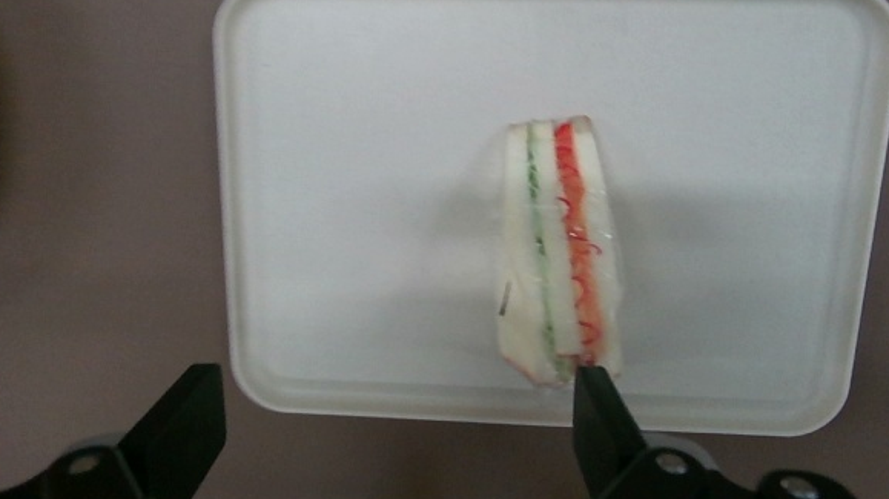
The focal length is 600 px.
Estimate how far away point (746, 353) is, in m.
0.362
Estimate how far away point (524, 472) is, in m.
0.388
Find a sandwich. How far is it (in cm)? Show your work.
Location: (559, 260)
Edge pixels: (552, 121), (562, 383)
Size in the image = √((562 − 552)² + (383 − 121)²) = 262 px
Physical size ≈ 14.5 cm
Depth = focal length × physical size ÷ size in the image = 600 × 14.5 ÷ 262 = 33.2 cm
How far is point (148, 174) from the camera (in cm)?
36.7
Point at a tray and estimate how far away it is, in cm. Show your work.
Location: (367, 158)
Edge pixels: (222, 202), (876, 211)
Size in the image = √((876 − 222)² + (211 − 202)²) = 654 px
Physical size ≈ 38.5 cm
Depth = focal length × physical size ÷ size in the image = 600 × 38.5 ÷ 654 = 35.3 cm
